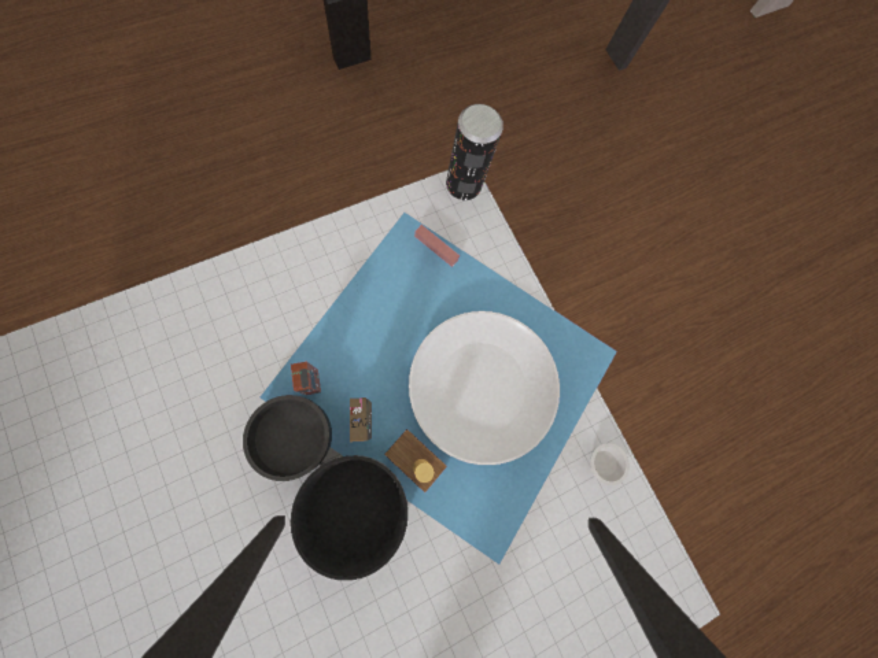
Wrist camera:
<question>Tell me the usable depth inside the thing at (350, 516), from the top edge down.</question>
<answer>2.0 inches</answer>
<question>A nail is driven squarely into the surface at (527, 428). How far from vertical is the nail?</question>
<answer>28°</answer>
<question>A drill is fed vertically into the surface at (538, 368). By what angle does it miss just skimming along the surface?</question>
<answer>62°</answer>
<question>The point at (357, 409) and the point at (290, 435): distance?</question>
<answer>4.9 inches</answer>
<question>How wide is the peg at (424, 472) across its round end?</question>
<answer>0.8 inches</answer>
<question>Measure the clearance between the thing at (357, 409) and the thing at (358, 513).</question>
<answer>0.6 inches</answer>
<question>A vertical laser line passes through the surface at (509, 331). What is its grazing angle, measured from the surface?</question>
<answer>60°</answer>
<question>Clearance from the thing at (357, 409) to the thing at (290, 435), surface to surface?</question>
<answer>1.2 inches</answer>
